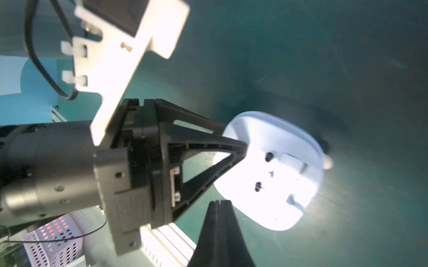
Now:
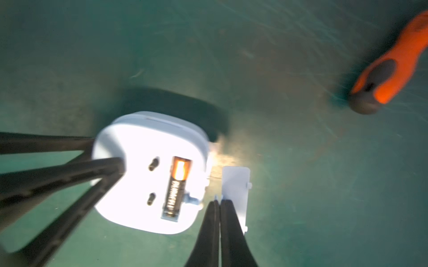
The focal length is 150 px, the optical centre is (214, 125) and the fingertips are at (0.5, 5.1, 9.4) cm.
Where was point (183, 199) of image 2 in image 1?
[286, 200]
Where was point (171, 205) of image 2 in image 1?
[275, 201]
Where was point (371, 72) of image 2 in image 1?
out of view
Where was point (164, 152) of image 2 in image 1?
[282, 149]
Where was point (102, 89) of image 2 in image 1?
[230, 89]
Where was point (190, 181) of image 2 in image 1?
[299, 185]
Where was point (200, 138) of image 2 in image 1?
[316, 147]
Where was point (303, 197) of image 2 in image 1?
out of view
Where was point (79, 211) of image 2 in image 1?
[216, 173]
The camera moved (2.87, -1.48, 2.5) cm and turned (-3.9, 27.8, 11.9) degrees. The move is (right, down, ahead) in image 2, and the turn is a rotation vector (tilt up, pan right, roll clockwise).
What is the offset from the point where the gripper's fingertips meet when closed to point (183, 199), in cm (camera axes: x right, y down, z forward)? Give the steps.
Match in image 1: (286, 200)
Lens distortion: small
Without the rotation = (286, 200) rotated by (3.9, -27.8, -11.9) degrees = (219, 173)
Disparity in x = 219 - 183 = 36 px
Pixels from centre = 219 - 214 = 5 px
Depth = (focal length * move right - pixels from centre * move ahead) / disparity = (150 * 2.87 - 5 * 2.5) / 36 = (430.5 - 12.5) / 36 = 418 / 36 = 11.6 cm
Right of the camera ~ -2.4 cm
Down from the camera ~ 5.4 cm
Offset = (right, down, depth) - fingertips = (-2.4, 5.4, 11.6) - (0.5, 5.1, 9.4) = (-2.9, 0.3, 2.2) cm
Is that point where the fingertips would close? no
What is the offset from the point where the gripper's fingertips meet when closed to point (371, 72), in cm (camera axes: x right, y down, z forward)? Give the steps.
Match in image 1: out of view, so can't triangulate
Depth ~ 12.7 cm
Right of the camera ~ 13.4 cm
Down from the camera ~ -4.2 cm
Offset = (right, down, depth) - fingertips = (13.4, -4.2, 12.7) - (0.5, 5.1, 9.4) = (12.9, -9.3, 3.3) cm
Is that point where the fingertips would close? no
